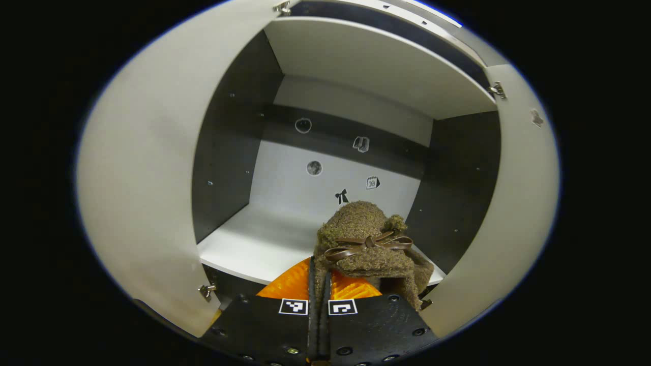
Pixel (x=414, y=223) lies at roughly 40 cm from the camera.
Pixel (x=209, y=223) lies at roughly 22 cm from the camera.
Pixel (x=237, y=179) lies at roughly 31 cm from the camera.
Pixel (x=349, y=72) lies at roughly 29 cm from the camera.
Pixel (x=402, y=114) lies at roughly 38 cm from the camera.
